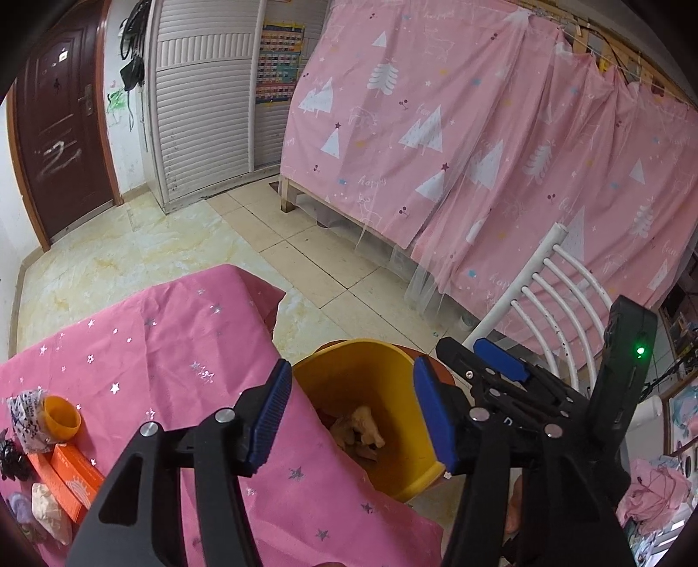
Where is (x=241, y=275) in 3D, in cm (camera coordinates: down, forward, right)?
(-2.5, 28.9, -12.5)

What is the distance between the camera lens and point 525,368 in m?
0.186

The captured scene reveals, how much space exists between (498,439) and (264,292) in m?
0.359

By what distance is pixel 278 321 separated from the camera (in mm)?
1132

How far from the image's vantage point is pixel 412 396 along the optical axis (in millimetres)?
379

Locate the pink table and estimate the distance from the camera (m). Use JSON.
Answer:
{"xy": [153, 349], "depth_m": 0.195}

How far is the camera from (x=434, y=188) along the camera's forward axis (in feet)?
3.256

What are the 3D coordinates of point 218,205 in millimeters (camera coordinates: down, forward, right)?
(-645, 1636, -928)

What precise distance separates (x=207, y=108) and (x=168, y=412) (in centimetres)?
184.3

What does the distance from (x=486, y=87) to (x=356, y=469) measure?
3.856 ft

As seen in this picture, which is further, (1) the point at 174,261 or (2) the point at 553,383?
(1) the point at 174,261

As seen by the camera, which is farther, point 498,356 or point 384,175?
point 384,175

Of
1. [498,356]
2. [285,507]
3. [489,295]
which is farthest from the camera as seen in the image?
[489,295]

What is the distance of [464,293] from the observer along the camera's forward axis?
1.052 meters

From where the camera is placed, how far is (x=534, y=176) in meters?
0.759

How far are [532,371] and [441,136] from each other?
103.4 cm

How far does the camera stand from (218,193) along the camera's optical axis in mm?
1733

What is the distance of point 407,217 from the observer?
1.112 m
